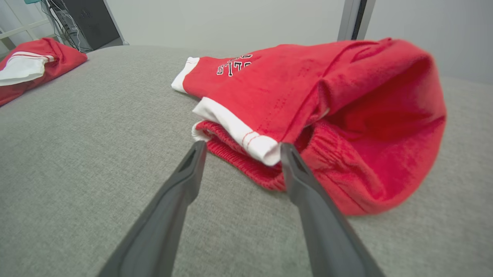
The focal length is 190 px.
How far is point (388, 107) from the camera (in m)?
0.099
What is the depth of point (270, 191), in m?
0.124
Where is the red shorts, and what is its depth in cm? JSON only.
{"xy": [308, 89], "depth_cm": 10.4}
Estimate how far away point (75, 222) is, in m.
0.125
